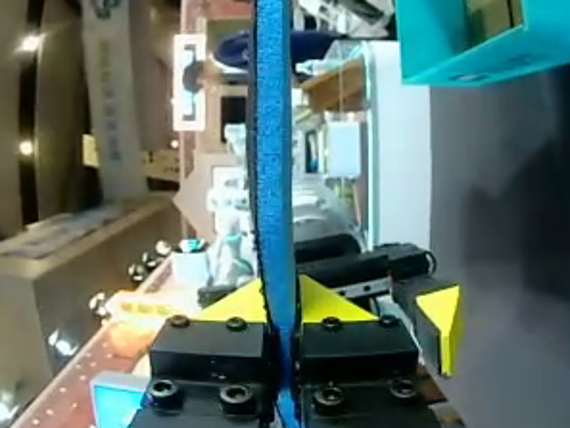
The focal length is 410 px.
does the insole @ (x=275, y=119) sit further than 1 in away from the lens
Yep
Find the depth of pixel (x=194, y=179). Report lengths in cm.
664.1 cm
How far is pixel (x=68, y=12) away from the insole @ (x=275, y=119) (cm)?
796.2 cm
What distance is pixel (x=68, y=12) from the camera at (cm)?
597.4 cm
